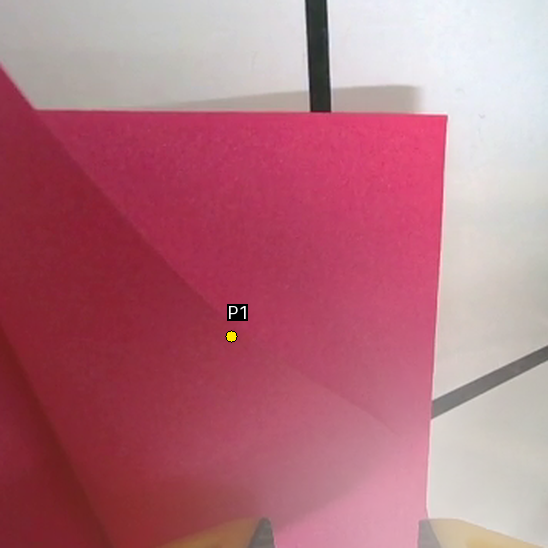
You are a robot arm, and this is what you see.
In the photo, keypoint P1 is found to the left of the gripper.
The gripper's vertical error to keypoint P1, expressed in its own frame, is 0.035 m up.
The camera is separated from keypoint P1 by 0.081 m.
